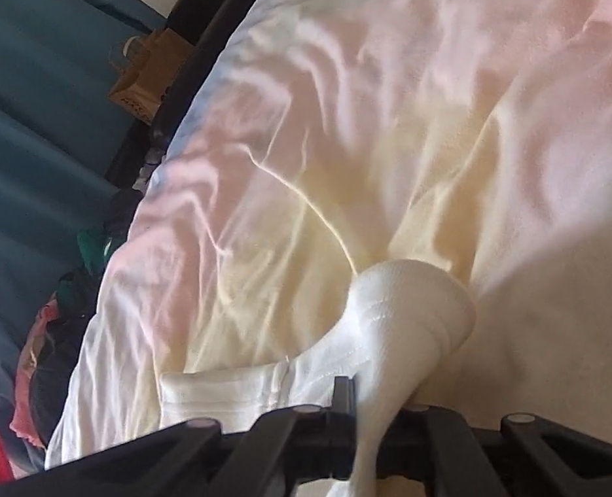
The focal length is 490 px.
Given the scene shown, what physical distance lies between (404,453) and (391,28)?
0.297 meters

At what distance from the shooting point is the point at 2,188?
1.271 meters

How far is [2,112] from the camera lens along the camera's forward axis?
1.262 m

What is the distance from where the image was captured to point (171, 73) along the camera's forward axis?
134.0 cm

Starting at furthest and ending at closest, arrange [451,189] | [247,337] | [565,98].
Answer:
[247,337] > [451,189] > [565,98]

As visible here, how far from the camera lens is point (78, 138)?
4.603ft

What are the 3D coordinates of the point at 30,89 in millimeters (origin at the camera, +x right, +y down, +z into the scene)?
(-884, -509, 1318)

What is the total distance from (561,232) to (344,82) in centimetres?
22.5

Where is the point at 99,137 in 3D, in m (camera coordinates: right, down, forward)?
(-0.663, -0.358, 1.440)

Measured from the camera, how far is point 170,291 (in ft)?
1.283

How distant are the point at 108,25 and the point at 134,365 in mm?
1475

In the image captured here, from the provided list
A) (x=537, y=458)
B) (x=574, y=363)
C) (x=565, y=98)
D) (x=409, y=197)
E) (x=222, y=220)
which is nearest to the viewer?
(x=537, y=458)

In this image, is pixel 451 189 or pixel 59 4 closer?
pixel 451 189

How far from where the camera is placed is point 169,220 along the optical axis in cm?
45.0

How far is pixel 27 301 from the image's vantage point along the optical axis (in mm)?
1301

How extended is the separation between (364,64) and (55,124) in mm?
1365

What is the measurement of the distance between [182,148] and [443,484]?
0.531m

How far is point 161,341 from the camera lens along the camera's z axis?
14.57 inches

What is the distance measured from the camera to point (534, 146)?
0.165 metres

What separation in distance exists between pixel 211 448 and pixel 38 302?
1.474 m

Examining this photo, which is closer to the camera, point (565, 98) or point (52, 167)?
point (565, 98)

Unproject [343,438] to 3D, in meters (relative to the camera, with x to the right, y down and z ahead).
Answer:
(0.007, 0.038, 0.093)
